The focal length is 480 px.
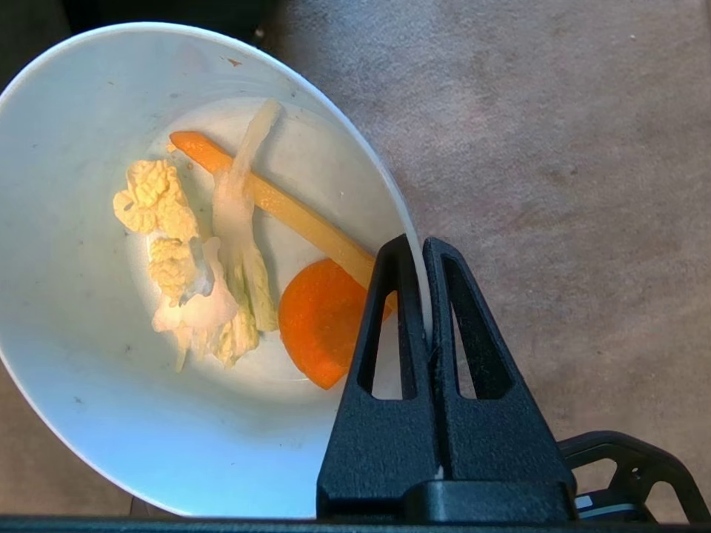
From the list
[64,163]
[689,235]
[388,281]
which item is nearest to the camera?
[388,281]

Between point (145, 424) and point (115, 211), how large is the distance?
6.8 cm

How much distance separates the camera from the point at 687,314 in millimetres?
689

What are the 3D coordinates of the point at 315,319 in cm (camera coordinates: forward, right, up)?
(15.2, -1.3, -1.7)

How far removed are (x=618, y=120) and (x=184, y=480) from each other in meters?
0.74

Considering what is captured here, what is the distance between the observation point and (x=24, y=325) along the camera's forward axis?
0.458ft

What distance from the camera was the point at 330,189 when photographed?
14.4cm

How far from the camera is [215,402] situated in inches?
6.54

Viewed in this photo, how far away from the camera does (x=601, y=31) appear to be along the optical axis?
0.69 metres

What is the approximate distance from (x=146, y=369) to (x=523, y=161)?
66.8 centimetres

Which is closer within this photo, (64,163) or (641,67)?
(64,163)

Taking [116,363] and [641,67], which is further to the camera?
[641,67]

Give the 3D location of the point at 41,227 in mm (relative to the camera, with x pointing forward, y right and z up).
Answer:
(142, -91, 11)

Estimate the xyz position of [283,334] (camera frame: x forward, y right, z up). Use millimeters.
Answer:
(158, -23, -22)

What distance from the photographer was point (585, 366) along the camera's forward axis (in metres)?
0.73

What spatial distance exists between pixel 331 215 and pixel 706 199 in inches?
28.85

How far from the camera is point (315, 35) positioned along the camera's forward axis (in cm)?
76.8

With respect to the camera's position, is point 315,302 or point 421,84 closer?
point 315,302

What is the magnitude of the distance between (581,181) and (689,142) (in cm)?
15.7

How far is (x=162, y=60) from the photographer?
118 millimetres

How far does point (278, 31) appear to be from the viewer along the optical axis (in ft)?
2.54

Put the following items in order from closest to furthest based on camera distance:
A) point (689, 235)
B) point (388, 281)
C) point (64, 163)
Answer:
point (388, 281), point (64, 163), point (689, 235)

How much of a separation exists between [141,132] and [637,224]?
722mm
